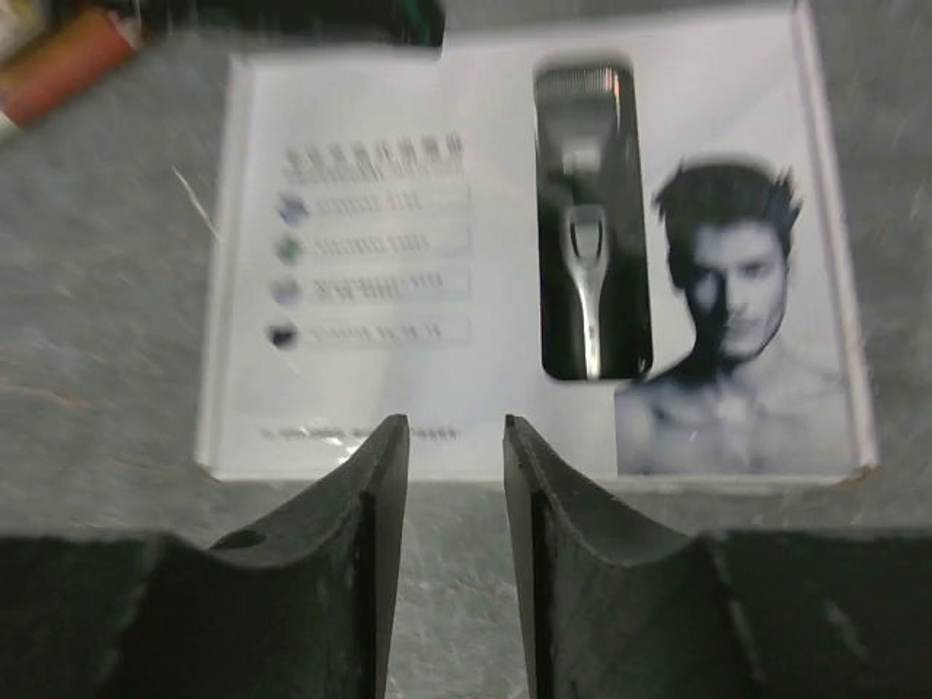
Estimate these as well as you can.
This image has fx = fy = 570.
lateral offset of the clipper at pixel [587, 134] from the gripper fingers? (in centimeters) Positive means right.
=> +5.9
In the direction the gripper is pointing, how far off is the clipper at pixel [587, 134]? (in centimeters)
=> 15.8
